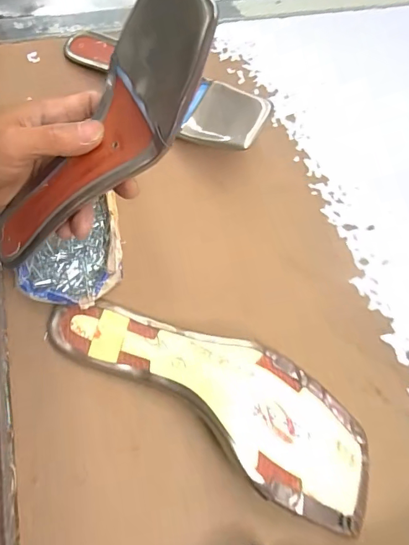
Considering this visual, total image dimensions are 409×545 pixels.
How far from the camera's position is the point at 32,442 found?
0.300 m

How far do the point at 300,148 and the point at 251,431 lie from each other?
260 mm

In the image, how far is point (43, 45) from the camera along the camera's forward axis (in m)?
0.402

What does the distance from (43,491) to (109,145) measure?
222mm

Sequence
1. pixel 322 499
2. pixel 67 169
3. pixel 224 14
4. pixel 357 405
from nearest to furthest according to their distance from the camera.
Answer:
pixel 67 169, pixel 322 499, pixel 357 405, pixel 224 14

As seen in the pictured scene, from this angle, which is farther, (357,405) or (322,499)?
(357,405)

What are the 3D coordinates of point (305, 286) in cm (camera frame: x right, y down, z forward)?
(7.8, 0.3, 38.4)

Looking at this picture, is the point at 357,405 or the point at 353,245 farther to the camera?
the point at 353,245

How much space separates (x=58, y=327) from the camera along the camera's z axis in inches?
12.41

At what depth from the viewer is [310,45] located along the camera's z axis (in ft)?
1.580

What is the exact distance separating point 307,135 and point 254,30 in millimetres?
160

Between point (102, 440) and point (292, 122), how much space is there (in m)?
0.334

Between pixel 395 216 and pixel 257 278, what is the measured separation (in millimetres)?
150

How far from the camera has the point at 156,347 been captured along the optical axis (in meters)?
0.323

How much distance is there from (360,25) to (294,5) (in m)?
0.085

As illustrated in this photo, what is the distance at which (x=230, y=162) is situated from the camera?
0.402 m

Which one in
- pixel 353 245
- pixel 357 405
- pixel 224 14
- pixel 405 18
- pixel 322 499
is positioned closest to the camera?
pixel 322 499

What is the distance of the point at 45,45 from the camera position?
1.321 feet

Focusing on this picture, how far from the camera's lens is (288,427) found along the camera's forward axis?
31.8 centimetres

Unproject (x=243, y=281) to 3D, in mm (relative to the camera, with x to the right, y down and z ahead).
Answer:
(27, 0, 371)

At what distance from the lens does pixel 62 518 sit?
29.6cm

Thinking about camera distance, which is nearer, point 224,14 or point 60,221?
point 60,221

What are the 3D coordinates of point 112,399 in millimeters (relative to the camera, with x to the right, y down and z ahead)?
(-67, 80, 317)
